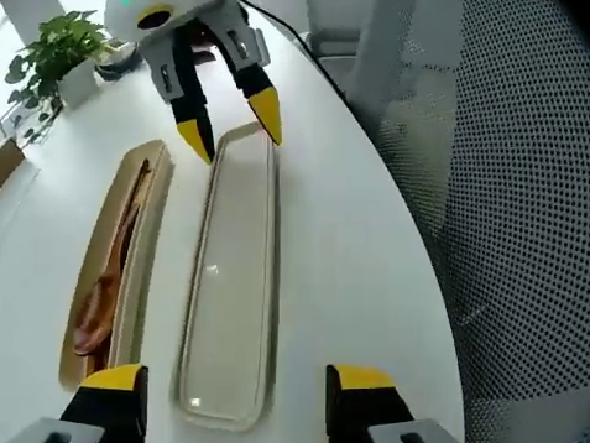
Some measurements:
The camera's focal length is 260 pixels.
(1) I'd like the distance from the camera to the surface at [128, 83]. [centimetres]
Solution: ~53.4 centimetres
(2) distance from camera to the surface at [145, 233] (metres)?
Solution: ~0.177 metres
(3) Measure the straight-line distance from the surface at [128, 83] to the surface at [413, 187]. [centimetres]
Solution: ~71.8 centimetres
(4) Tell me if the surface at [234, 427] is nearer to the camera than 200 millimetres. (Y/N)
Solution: Y
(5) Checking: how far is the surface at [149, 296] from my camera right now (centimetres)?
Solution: ~15.4 centimetres
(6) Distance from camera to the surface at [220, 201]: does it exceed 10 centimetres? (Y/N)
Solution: Y
